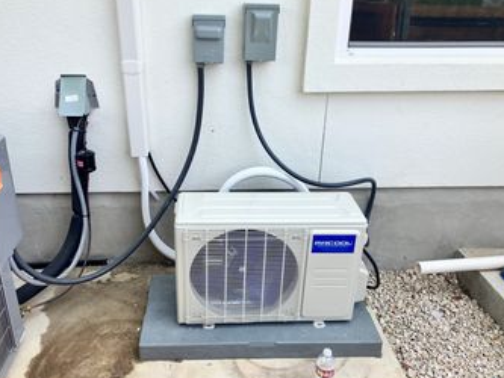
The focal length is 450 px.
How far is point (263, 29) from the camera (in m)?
1.776
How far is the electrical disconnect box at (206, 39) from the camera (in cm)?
181.5
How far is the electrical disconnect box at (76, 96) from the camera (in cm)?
186.2
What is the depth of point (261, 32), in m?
1.776
